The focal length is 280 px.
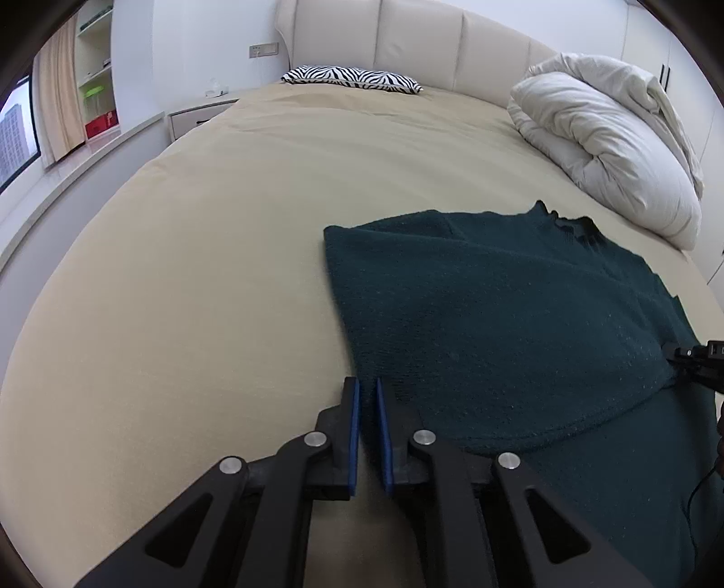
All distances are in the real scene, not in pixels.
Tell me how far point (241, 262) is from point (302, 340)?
0.073 m

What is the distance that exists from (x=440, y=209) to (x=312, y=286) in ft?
0.476

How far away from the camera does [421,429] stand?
8.7cm

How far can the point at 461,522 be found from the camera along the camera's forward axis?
4.6cm

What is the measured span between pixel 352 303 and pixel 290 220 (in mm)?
93

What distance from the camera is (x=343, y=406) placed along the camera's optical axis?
98 mm

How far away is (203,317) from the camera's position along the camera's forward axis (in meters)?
0.136

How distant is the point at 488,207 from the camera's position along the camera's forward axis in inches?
9.84

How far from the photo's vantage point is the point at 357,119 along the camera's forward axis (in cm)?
42.3

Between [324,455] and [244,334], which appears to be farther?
[244,334]

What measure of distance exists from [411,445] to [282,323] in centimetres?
9.2

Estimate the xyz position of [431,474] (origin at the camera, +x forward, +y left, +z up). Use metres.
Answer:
(0.065, -0.019, -0.044)

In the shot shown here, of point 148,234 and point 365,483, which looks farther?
point 148,234

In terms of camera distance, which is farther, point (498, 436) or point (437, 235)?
point (437, 235)

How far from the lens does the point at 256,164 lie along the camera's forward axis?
260 mm

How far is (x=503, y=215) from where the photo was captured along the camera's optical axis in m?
0.226

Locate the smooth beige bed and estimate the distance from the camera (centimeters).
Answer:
[204,272], 15.6 centimeters

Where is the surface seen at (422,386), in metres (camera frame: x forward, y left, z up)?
(0.121, -0.028, -0.033)
